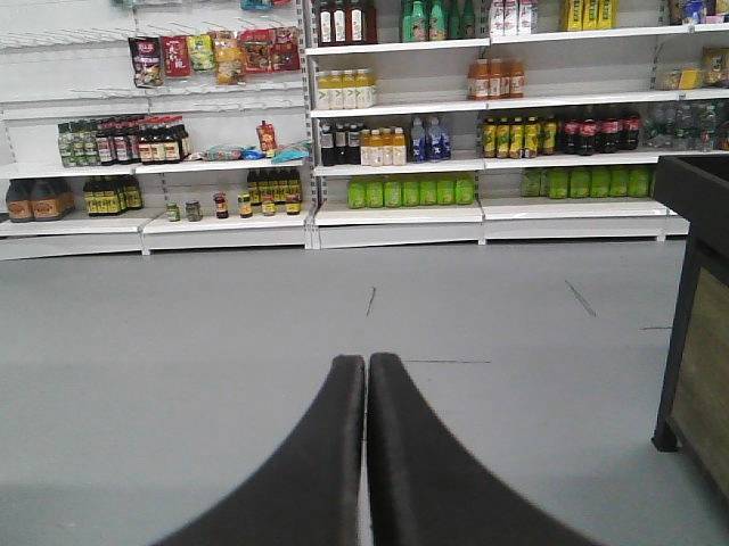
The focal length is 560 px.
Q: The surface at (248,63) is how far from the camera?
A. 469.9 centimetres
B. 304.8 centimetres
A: B. 304.8 centimetres
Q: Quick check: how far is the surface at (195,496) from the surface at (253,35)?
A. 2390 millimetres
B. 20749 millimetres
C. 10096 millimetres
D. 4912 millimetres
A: A. 2390 millimetres
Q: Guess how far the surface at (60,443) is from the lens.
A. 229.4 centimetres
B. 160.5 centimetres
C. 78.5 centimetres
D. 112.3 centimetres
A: B. 160.5 centimetres
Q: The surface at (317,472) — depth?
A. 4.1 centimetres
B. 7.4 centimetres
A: B. 7.4 centimetres
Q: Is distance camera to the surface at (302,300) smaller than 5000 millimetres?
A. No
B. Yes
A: B. Yes
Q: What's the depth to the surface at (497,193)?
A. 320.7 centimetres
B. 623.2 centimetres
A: A. 320.7 centimetres
